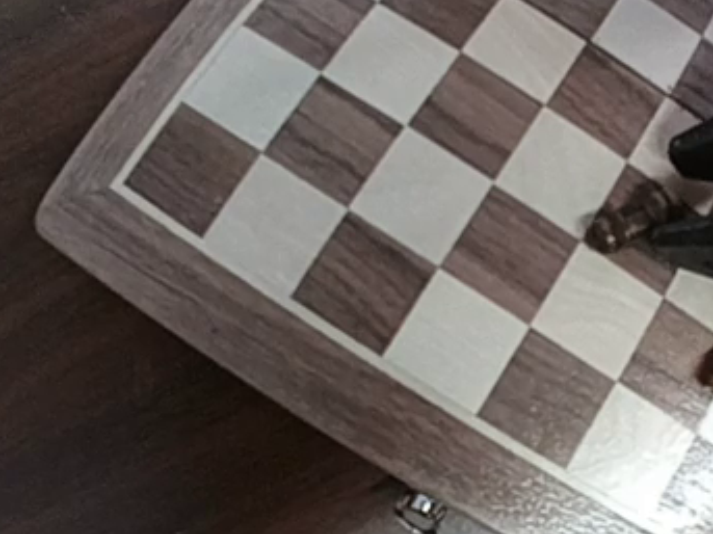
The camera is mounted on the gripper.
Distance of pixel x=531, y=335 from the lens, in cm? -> Approximately 19.2 cm.
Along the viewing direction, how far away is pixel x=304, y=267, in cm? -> Approximately 19.6 cm.
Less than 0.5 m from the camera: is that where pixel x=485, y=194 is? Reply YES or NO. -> YES.
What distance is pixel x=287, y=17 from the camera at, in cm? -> Approximately 20.9 cm.
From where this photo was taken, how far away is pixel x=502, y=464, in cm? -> Approximately 18.6 cm.
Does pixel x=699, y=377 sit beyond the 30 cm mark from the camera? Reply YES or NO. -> NO.
